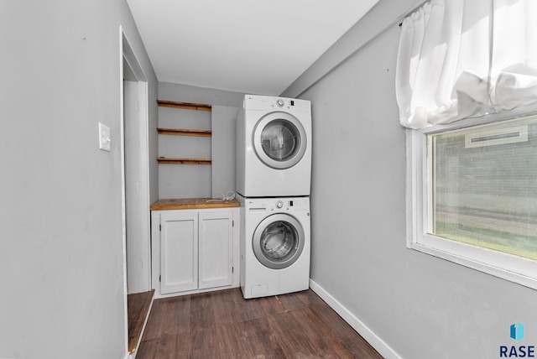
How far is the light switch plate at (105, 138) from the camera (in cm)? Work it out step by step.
Edge pixels: (104, 124), (105, 151)
Real size ≈ 12.8 cm
Apparent size = √((105 - 104)² + (151 - 124)²) = 27 px
Focal length ≈ 230 px
Distance = focal length × real size / apparent size = 230 × 12.8 / 27 = 109.0 cm
